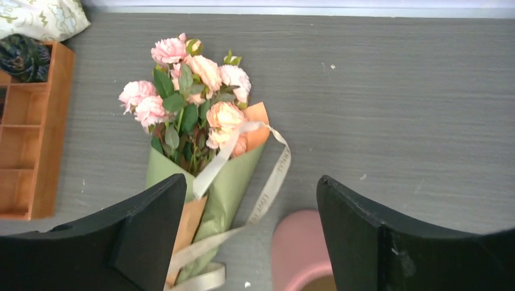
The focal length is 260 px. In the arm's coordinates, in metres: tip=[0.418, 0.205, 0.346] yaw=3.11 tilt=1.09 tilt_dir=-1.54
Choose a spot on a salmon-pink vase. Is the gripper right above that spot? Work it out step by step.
Salmon-pink vase: at (301, 263)
Going straight down, the gripper lands at: (274, 197)
Error right in the picture ≈ 0.031 m
Error up in the picture ≈ -0.059 m
Picture right, in the arm's axes = (cos(yaw), sin(yaw)) = (cos(3.11), sin(3.11)) = (-1.000, 0.032)
Picture up, in the arm's axes = (-sin(yaw), cos(yaw)) = (-0.032, -1.000)
Move = error right × picture right + error up × picture up = 0.031 × (-1.000, 0.032) + (-0.059) × (-0.032, -1.000) = (-0.029, 0.060) m
New position = tip + move = (0.418, 0.205) + (-0.029, 0.060) = (0.389, 0.265) m
Length of the move = √((-0.029)² + 0.060²) = 0.067 m
Lined up (within 0.02 m)? 0.067 ≥ 0.02, so no
